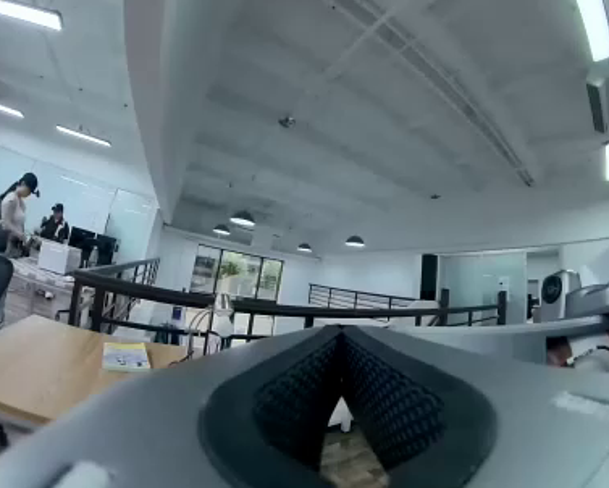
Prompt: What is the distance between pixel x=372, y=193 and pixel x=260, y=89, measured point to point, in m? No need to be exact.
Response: 4.0

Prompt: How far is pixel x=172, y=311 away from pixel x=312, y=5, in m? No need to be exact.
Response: 8.6

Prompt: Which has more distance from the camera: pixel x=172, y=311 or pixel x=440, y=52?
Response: pixel x=172, y=311

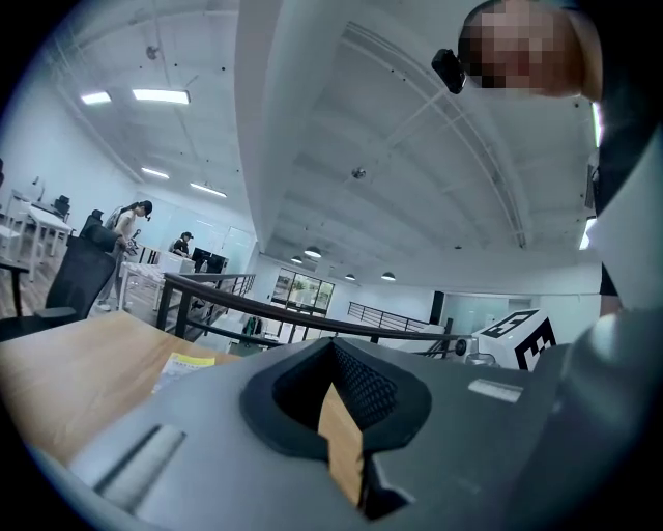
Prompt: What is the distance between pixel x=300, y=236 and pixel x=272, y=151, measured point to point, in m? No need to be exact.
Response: 6.1

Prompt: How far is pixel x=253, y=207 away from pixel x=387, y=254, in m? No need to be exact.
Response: 6.0

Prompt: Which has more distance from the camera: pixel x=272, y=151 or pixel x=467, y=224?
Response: pixel x=467, y=224

